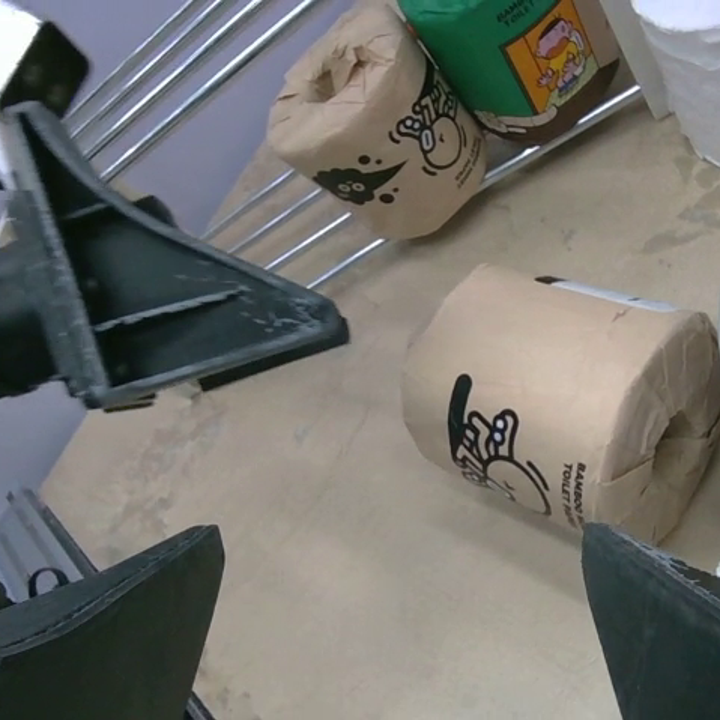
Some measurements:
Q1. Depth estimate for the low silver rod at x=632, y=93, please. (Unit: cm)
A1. 41.0 cm

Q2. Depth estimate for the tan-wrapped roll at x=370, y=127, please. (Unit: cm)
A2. 38.6 cm

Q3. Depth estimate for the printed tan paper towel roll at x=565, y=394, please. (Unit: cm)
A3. 25.1 cm

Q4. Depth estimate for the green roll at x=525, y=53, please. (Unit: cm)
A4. 37.6 cm

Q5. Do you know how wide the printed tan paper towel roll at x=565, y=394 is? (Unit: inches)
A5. 3.8 in

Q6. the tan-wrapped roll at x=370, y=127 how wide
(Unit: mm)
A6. 99 mm

